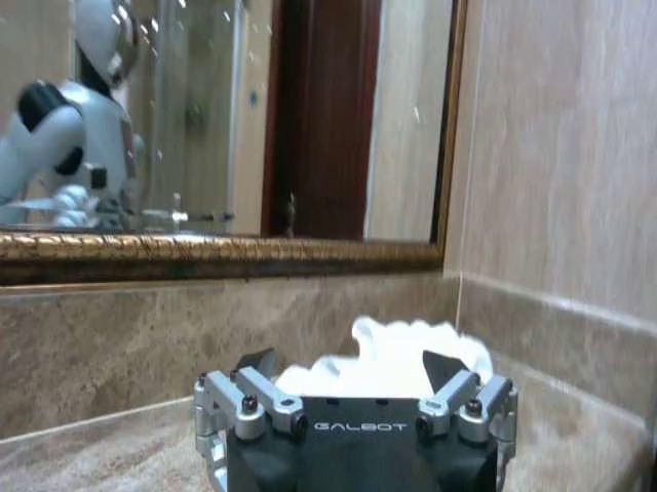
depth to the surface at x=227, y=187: 2055 millimetres
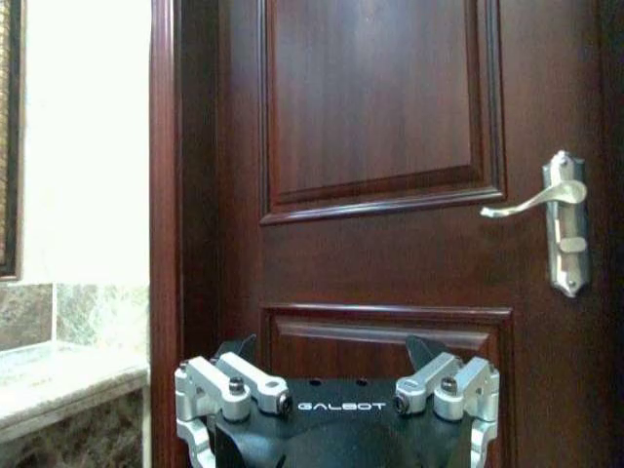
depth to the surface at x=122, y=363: 626 millimetres
